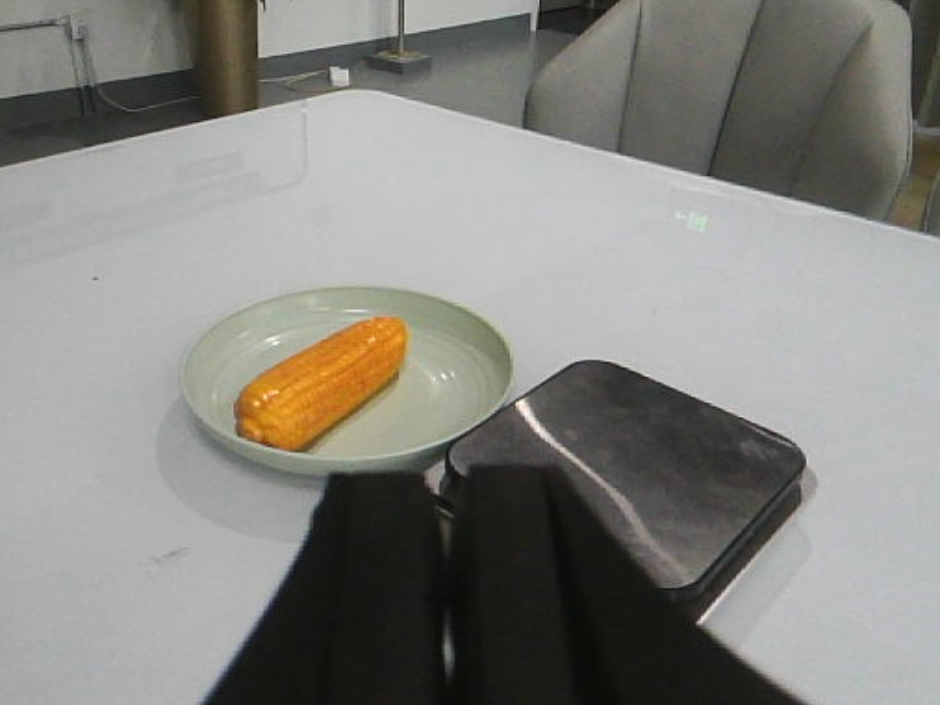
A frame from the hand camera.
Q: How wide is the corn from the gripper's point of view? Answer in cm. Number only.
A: 4.4
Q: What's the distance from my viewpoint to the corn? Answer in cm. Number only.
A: 48.6
